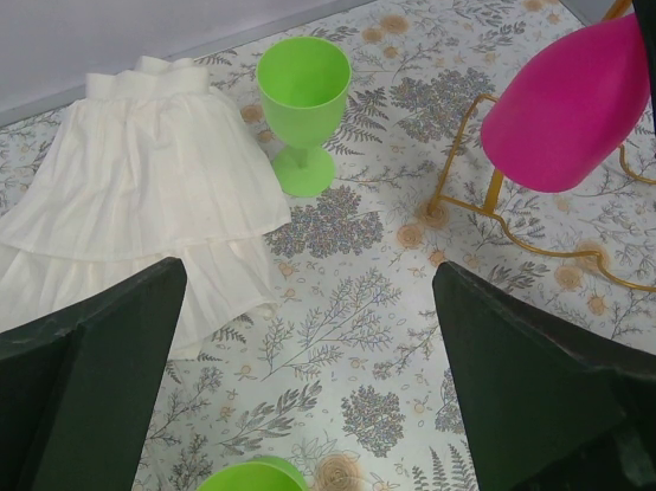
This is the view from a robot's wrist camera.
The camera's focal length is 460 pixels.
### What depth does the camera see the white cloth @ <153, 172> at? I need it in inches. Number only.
19

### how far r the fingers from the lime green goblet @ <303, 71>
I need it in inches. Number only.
13

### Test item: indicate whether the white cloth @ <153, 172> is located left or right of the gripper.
left

